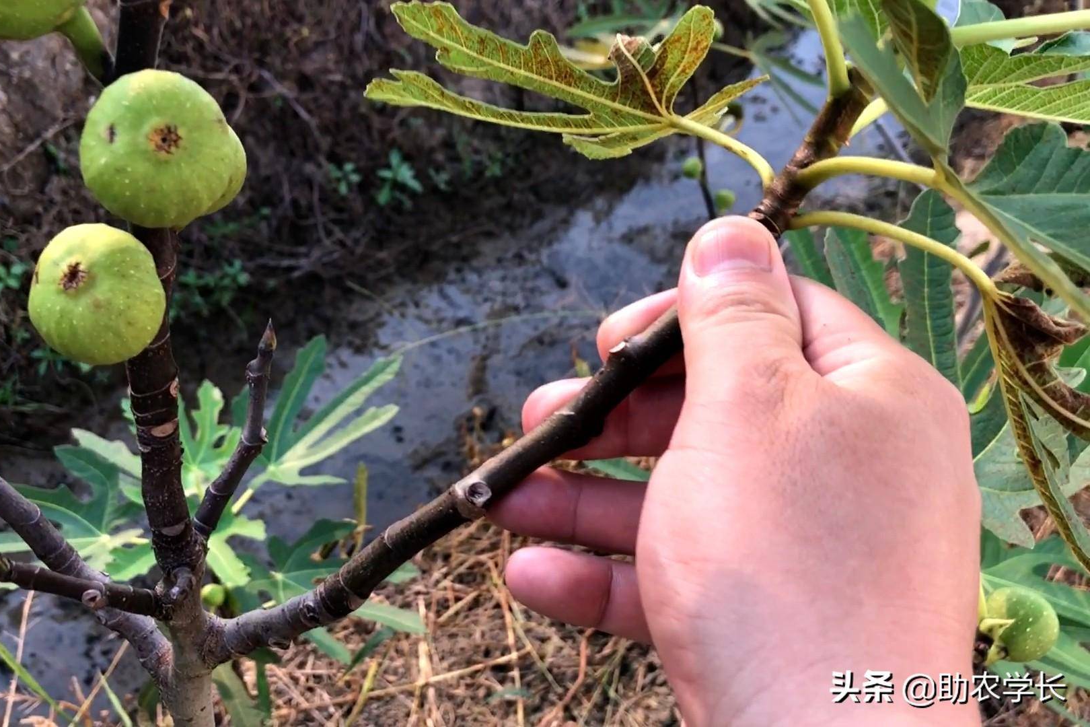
I want to know how far the unripe fig seen at (160,150) is from pixel (1044,362). I need it in inches. Round it. Tell me briefly.
=> Approximately 13 inches.
What is the depth value of the unripe fig seen at (160,150), in inches? Round it. Tell me briefly.
=> It's roughly 11 inches from the lens.
Of pixel (1044,362) and pixel (118,152), which sits deeper in the scene? Tell me briefly.
=> Farther: pixel (1044,362)
How far is pixel (793,525) from me, looking through this camera, in inches? Round it. Tell me briefly.
=> 15 inches, roughly.
